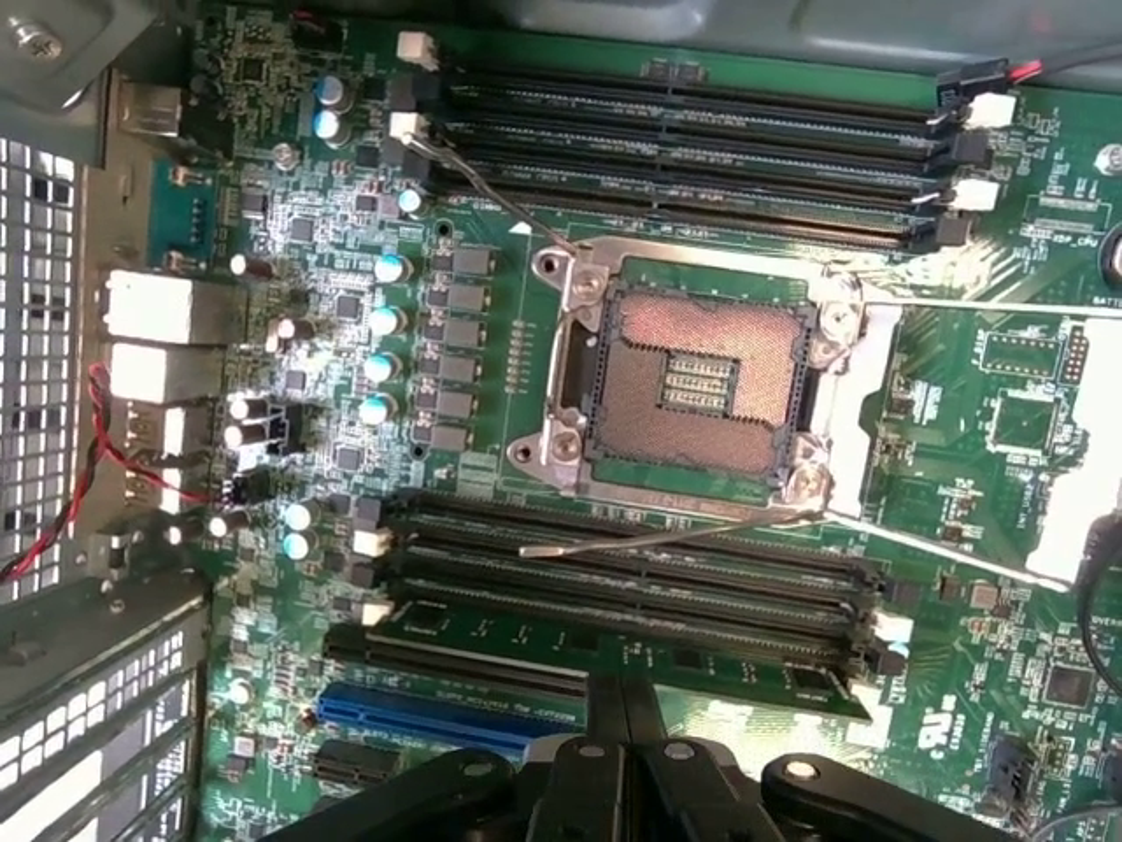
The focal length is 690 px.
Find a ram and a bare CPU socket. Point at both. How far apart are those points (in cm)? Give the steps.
Ram: pixel (493, 628), depth ≈ 19.8 cm
Bare CPU socket: pixel (693, 376), depth ≈ 20.1 cm
Gap in the image plane ≈ 9.3 cm
Depth gap = 20.1 − 19.8 = 0.3 cm
Distance = √(gap in the image plane² + depth gap²) = √(9.3² + 0.3²) = 9.3 cm
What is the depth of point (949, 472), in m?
0.197
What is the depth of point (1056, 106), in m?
0.182
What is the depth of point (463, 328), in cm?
20.0
